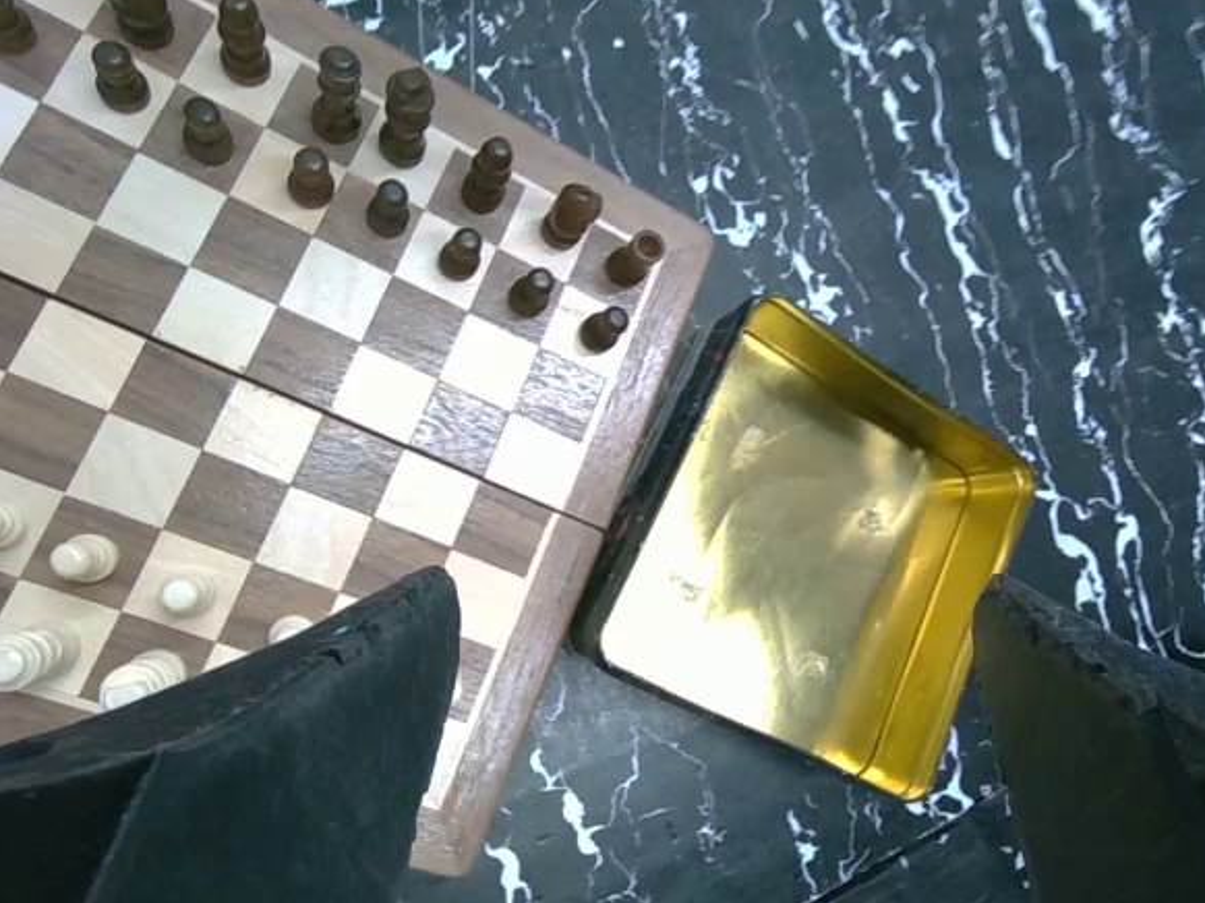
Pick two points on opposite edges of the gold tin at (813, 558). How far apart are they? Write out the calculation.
Real size ≈ 17.4 cm
Edge pixels: (741, 724), (894, 377)
Apparent size = √((894 - 741)² + (724 - 377)²) = 379 px
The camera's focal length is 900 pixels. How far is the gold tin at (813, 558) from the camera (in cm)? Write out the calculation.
Distance from the camera = focal length · real size / apparent size = 900 · 17.4 / 379 = 41.3 cm
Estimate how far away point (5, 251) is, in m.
0.289
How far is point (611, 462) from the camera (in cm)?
37.1
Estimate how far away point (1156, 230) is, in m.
0.558
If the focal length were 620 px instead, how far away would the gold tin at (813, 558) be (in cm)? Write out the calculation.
Distance from the camera = focal length · real size / apparent size = 620 · 17.4 / 379 = 28.5 cm
